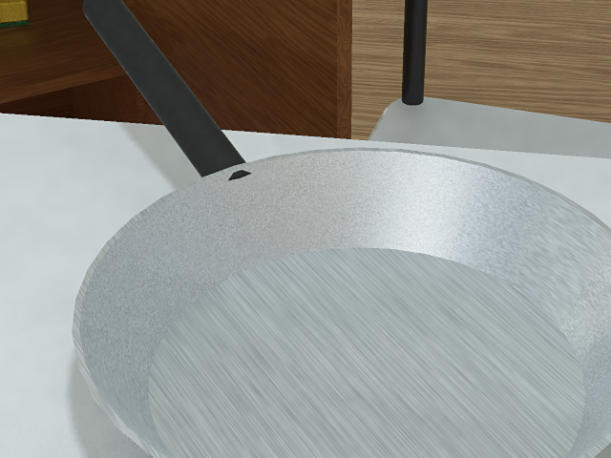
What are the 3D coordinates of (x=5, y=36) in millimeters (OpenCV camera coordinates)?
(-354, -227, 1484)

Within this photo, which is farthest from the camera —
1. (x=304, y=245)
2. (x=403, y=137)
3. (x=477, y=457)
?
(x=403, y=137)

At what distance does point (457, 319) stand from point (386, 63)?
2.15m

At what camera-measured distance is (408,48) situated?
5.071 feet

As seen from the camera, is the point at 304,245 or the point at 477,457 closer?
the point at 477,457

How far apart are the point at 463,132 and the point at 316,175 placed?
0.94m

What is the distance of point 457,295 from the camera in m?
0.58

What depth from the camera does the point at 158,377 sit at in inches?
21.28

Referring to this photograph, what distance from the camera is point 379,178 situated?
614 mm

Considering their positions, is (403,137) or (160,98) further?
(403,137)

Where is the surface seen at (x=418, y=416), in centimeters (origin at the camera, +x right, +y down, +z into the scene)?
(4.7, 7.7, 51.8)

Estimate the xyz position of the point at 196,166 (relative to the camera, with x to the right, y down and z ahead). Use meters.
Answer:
(-0.054, -0.031, 0.619)

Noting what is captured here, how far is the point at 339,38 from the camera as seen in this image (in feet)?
3.25

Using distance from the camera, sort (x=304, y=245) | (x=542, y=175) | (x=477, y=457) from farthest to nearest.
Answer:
(x=542, y=175)
(x=304, y=245)
(x=477, y=457)

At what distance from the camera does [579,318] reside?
554 millimetres

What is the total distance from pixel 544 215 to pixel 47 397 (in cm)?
23.8

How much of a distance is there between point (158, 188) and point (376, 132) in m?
0.88

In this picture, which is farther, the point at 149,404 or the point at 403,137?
the point at 403,137

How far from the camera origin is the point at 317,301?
583 millimetres

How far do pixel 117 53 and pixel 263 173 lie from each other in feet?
0.41

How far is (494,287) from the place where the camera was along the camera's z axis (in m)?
0.59

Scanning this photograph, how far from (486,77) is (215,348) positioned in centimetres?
214.1

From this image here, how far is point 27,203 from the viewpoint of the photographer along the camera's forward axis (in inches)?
26.05
